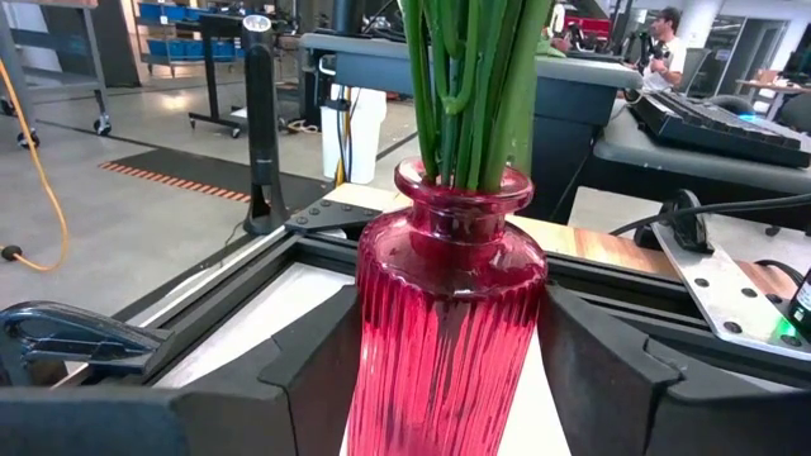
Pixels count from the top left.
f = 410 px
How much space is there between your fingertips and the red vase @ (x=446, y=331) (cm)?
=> 1.4 cm away.
